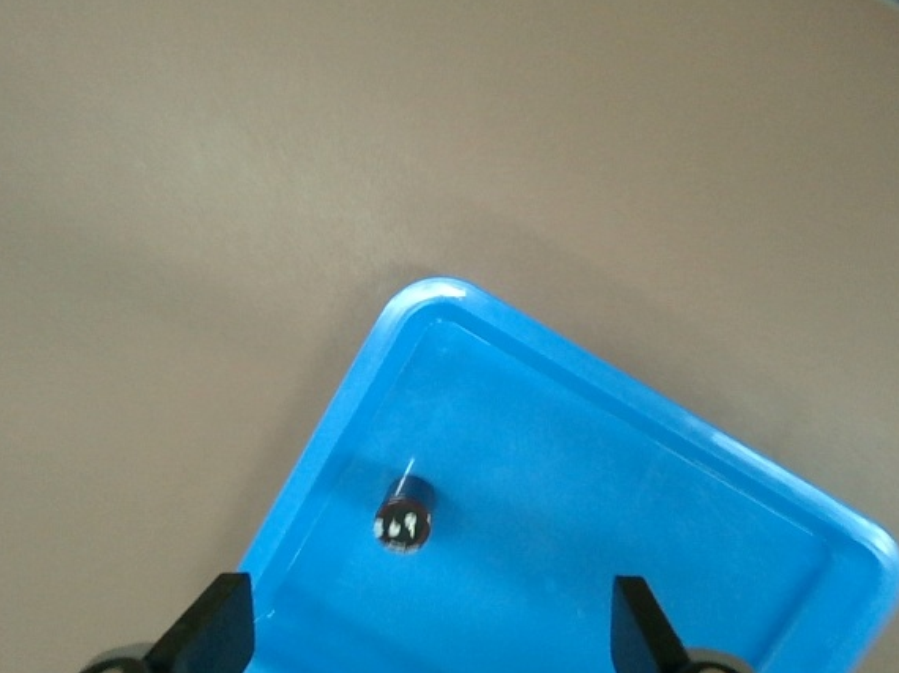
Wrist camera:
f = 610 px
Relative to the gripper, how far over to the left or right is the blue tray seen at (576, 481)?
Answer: 0.073 m to the right.
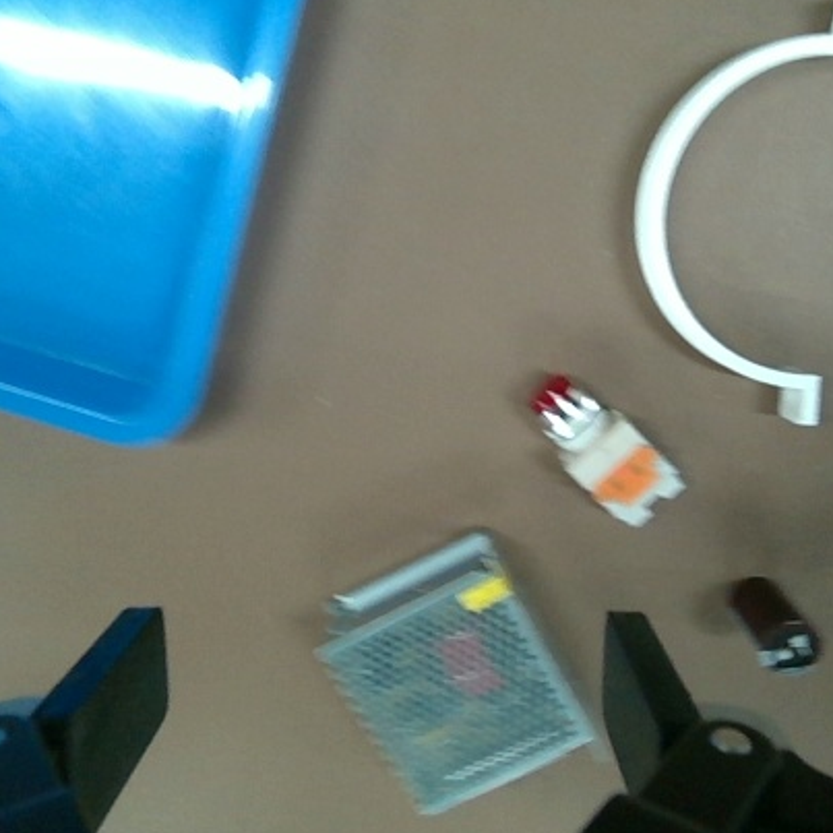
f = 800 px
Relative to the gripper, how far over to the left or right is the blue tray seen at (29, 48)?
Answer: 0.182 m to the left.
